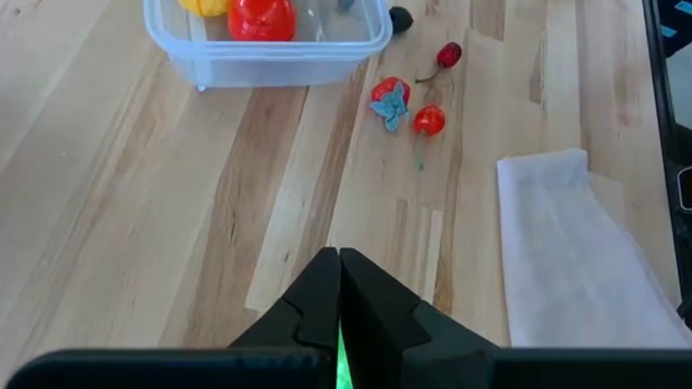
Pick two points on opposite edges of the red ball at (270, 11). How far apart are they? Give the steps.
True size: about 5.1 cm
Edge pixels: (229, 11), (295, 11)
Apparent size = 295 - 229 = 66 px
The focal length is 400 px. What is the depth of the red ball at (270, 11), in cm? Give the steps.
Distance = focal length * true size / apparent size = 400 * 5.1 / 66 = 30.9 cm
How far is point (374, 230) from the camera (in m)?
0.301
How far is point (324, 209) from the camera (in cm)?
29.8
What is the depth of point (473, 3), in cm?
41.9
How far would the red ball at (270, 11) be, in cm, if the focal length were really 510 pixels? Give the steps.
Distance = focal length * true size / apparent size = 510 * 5.1 / 66 = 39.4 cm
